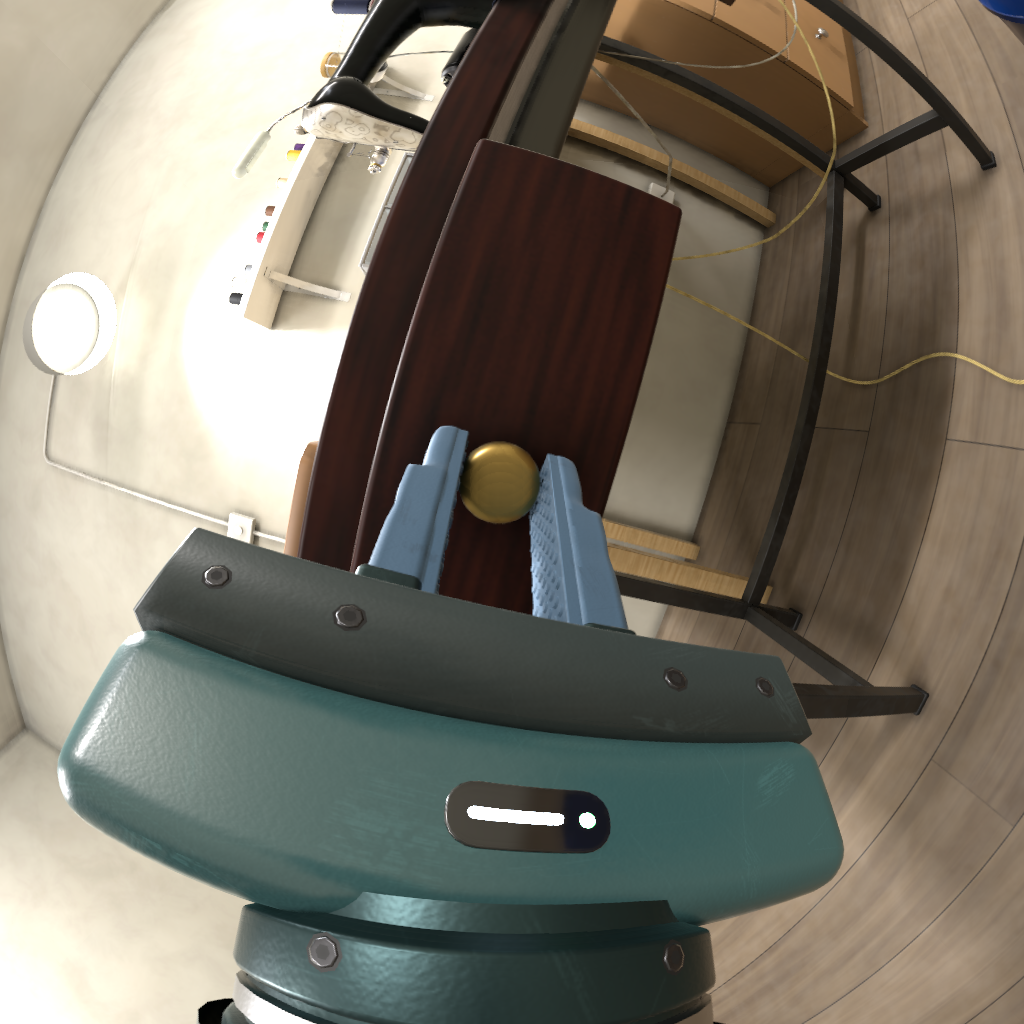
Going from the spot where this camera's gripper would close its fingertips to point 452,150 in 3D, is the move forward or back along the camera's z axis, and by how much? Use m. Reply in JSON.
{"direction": "forward", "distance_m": 0.020}

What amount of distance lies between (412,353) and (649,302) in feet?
0.30

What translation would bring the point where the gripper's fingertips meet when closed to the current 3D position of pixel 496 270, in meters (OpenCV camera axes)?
(-0.002, -0.071, -0.006)

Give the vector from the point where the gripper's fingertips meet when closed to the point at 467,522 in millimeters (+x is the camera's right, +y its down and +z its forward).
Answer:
(-12, 19, 10)

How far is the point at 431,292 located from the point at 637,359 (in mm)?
79

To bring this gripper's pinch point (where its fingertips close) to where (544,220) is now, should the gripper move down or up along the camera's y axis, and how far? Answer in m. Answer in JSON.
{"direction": "up", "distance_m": 0.093}

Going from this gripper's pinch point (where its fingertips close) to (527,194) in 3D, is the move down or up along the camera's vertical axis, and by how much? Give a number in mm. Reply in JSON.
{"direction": "up", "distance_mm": 104}

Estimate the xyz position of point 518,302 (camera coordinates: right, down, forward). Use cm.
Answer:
(0.2, -7.4, 14.9)

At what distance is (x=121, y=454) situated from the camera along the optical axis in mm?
964

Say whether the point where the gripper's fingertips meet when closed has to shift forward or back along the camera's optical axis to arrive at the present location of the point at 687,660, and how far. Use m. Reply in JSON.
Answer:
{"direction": "back", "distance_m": 0.082}

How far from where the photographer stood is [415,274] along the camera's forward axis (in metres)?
0.18

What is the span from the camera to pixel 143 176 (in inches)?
30.99

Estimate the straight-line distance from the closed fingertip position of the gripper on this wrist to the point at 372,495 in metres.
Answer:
0.05

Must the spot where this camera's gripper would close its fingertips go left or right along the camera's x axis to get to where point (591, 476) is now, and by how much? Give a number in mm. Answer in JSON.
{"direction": "right", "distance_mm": 33}

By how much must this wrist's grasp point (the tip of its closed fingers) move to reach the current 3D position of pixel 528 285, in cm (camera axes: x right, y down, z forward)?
(1.0, -6.6, -0.4)

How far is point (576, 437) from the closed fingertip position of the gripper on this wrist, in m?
0.03

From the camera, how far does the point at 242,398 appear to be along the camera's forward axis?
0.99 metres

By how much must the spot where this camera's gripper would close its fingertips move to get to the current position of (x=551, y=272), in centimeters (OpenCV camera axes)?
(1.8, -7.2, -0.4)

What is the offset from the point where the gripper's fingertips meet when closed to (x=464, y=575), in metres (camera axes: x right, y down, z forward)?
(-0.014, 0.039, 0.014)

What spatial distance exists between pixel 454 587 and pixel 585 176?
16.8 cm
